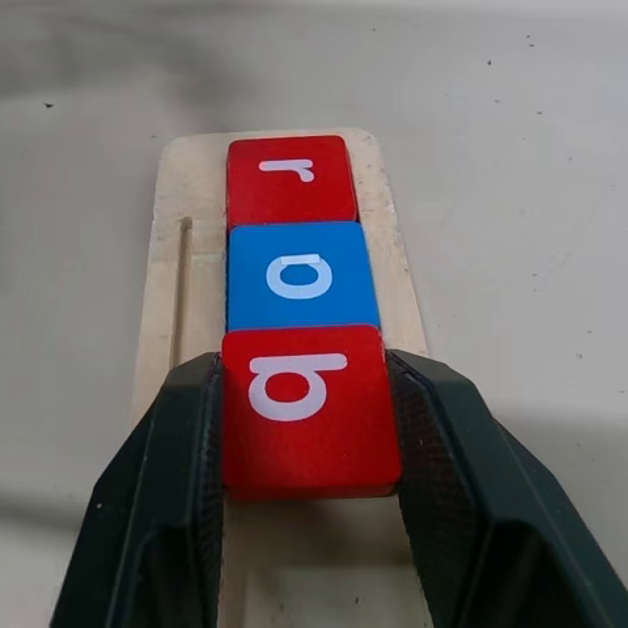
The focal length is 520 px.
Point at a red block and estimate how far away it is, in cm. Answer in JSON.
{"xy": [310, 435], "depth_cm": 8.6}
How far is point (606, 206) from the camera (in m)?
0.128
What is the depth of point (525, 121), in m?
0.145
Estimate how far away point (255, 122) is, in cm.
15.2
